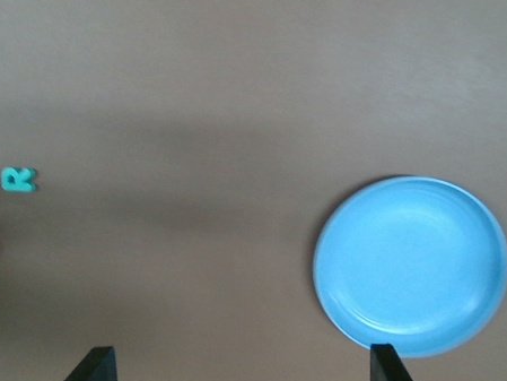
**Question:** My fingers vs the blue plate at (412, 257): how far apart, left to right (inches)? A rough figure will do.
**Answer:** 6 in to the right.

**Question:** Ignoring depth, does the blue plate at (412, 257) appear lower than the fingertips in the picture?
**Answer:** No.

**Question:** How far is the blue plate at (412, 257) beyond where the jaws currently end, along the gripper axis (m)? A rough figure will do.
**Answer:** 0.30 m.

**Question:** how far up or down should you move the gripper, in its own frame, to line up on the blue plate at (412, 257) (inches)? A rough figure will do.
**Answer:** 2 in down.

